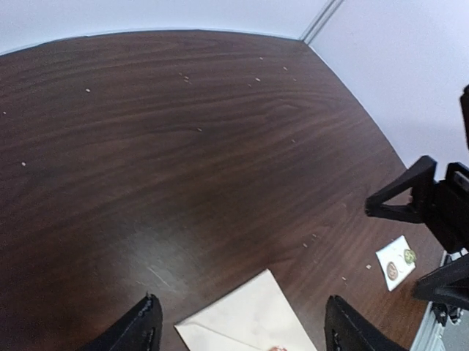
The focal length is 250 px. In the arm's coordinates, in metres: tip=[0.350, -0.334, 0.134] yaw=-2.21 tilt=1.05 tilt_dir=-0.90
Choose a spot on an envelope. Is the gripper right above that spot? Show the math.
Envelope: pixel (254, 318)
Going straight down, the gripper lands at: (182, 314)
Gap right in the picture ≈ 0.070 m
Gap up in the picture ≈ 0.000 m
Picture right, in the arm's axes = (cos(yaw), sin(yaw)) = (cos(-2.21), sin(-2.21)) = (-0.597, -0.803)
Picture up, in the arm's axes = (-sin(yaw), cos(yaw)) = (0.803, -0.597)
Move = gap right * picture right + gap up * picture up = 0.070 * (-0.597, -0.803) + 0.000 * (0.803, -0.597) = (-0.042, -0.056) m
Target = tip + move = (0.350, -0.334) + (-0.042, -0.056) = (0.308, -0.390) m
Length of the move = sqrt((-0.042)^2 + (-0.056)^2) = 0.070 m
Lined up (within 0.02 m)? 0.070 >= 0.02, so no
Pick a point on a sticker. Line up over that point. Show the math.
Sticker: pixel (391, 270)
Going straight down, the gripper lands at: (182, 314)
Gap right in the picture ≈ 0.323 m
Gap up in the picture ≈ 0.056 m
Picture right, in the arm's axes = (cos(yaw), sin(yaw)) = (cos(-2.21), sin(-2.21)) = (-0.597, -0.803)
Picture up, in the arm's axes = (-sin(yaw), cos(yaw)) = (0.803, -0.597)
Move = gap right * picture right + gap up * picture up = 0.323 * (-0.597, -0.803) + 0.056 * (0.803, -0.597) = (-0.148, -0.293) m
Target = tip + move = (0.350, -0.334) + (-0.148, -0.293) = (0.202, -0.627) m
Length of the move = sqrt((-0.148)^2 + (-0.293)^2) = 0.328 m
Already lined up (within 0.02 m)? 0.328 >= 0.02, so no
